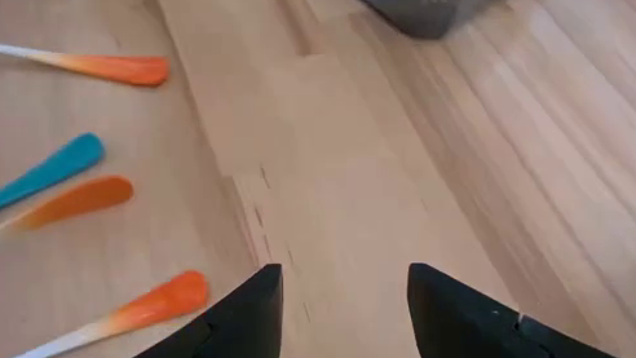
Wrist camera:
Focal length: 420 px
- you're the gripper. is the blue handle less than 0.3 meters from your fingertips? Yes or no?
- yes
